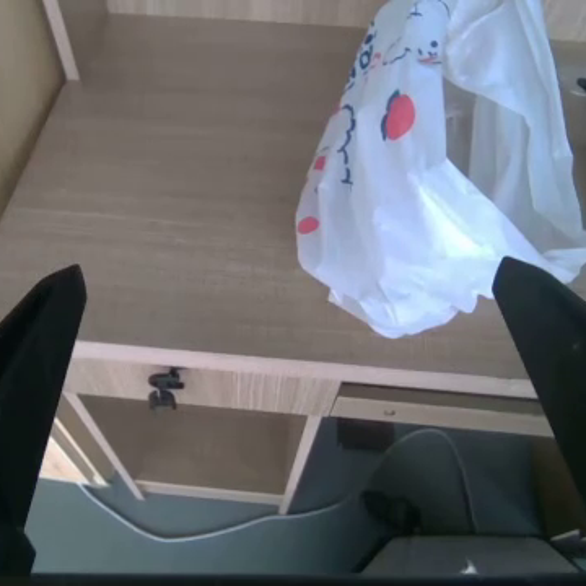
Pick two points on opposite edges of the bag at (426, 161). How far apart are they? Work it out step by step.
Actual size ≈ 23.5 cm
Edge pixels: (302, 191), (564, 128)
Size in pixels = √((564 - 302)² + (191 - 128)²) = 269 px
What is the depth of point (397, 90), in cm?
32.3
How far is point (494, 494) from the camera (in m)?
1.064
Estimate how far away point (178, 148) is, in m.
0.552
